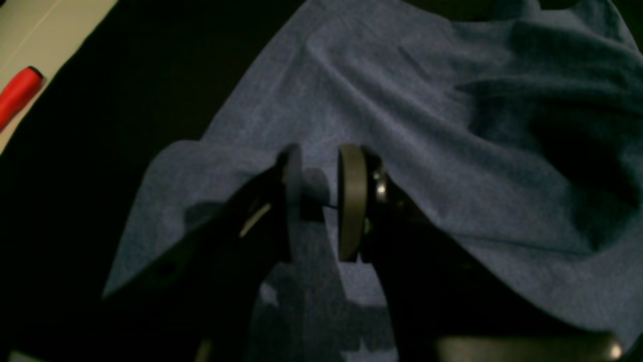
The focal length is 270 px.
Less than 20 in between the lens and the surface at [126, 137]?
Yes
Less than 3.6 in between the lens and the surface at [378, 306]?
No
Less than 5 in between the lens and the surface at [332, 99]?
No
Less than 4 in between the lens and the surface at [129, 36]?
No
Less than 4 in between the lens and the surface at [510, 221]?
No
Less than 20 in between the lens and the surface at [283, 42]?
Yes
